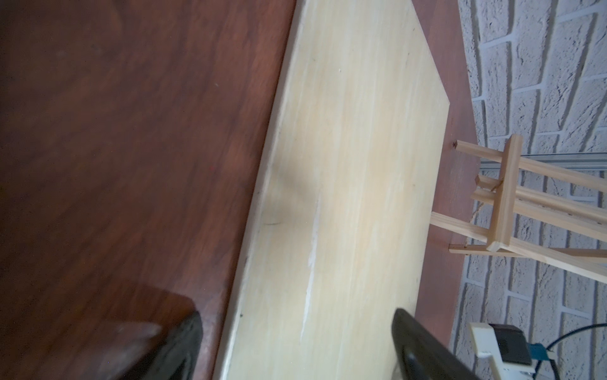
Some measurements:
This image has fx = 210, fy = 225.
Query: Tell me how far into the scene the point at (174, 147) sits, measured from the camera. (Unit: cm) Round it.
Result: 8 centimetres
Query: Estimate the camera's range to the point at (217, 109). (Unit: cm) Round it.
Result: 9 centimetres
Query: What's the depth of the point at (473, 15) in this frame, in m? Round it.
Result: 0.39 metres
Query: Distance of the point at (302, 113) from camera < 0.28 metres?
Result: yes
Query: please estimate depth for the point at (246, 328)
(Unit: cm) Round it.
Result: 11 centimetres
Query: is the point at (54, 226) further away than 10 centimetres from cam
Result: no
